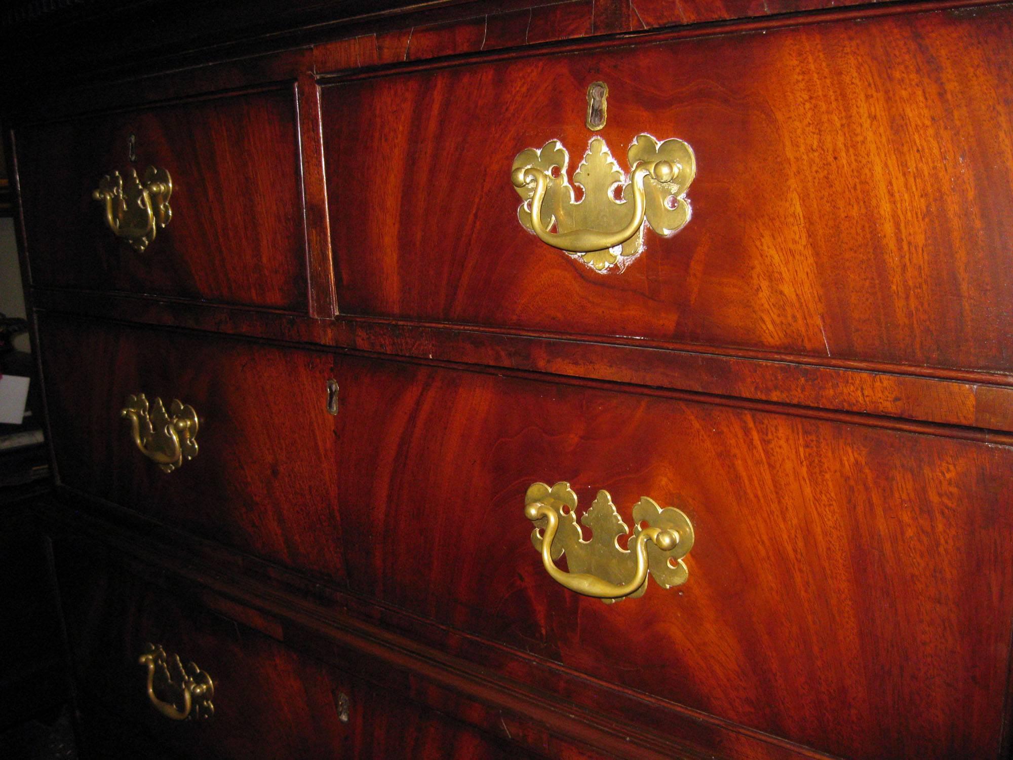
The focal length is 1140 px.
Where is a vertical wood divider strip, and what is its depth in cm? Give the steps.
Pixel: (314, 198)
Endpoints: (306, 71), (324, 318)
Size in the image = √((324 − 306)² + (318 − 71)²) = 248 px
Actual size ≈ 16.5 cm
Depth = focal length × actual size ÷ size in the image = 1140 × 16.5 ÷ 248 = 75.8 cm
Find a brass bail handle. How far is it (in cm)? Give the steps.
Pixel: (602, 544)
Endpoints: (523, 514), (684, 562)
Size in the image = √((684 − 523)² + (562 − 514)²) = 168 px
Actual size ≈ 9.9 cm
Depth = focal length × actual size ÷ size in the image = 1140 × 9.9 ÷ 168 = 67.2 cm
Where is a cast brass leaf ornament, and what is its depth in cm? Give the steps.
Pixel: (604, 196)
Endpoints: (518, 206), (687, 188)
Size in the image = √((687 − 518)² + (206 − 188)²) = 170 px
Actual size ≈ 9.4 cm
Depth = focal length × actual size ÷ size in the image = 1140 × 9.4 ÷ 170 = 63.0 cm
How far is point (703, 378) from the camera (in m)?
0.621
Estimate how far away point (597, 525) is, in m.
0.674
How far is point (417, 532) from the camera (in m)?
0.760
